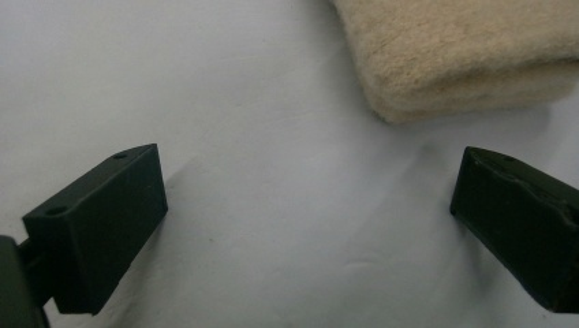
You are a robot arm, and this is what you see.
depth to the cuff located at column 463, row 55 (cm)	8.1
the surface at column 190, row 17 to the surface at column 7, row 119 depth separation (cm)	2.2
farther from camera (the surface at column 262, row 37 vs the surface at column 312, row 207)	surface at column 262, row 37
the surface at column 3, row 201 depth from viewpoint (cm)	9.6
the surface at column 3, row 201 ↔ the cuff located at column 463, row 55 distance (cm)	14.8
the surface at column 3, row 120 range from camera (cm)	10.8
